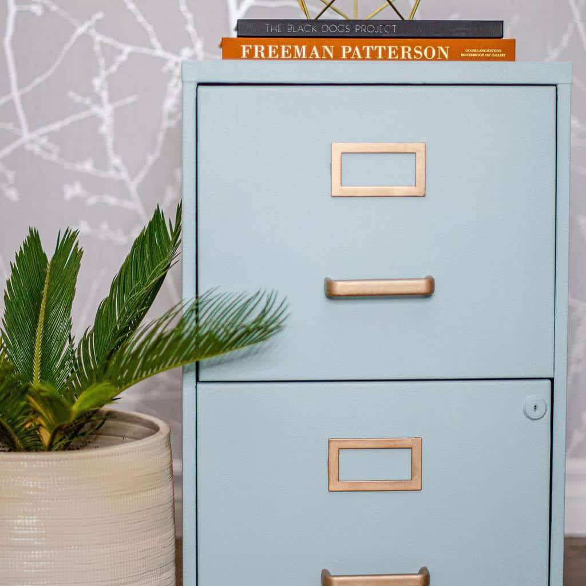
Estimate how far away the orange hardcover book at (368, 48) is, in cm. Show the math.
Edges: (221, 48), (516, 50)
Physical size ≈ 28.5 cm
Apparent size = √((516 - 221)² + (50 - 48)²) = 295 px
Focal length ≈ 1590 px
Distance = focal length × physical size / apparent size = 1590 × 28.5 / 295 = 153.6 cm
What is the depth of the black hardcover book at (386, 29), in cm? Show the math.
Edges: (236, 29), (504, 29)
Physical size ≈ 26.3 cm
Apparent size = 504 - 236 = 268 px
Distance = focal length × physical size / apparent size = 1590 × 26.3 / 268 = 156.0 cm
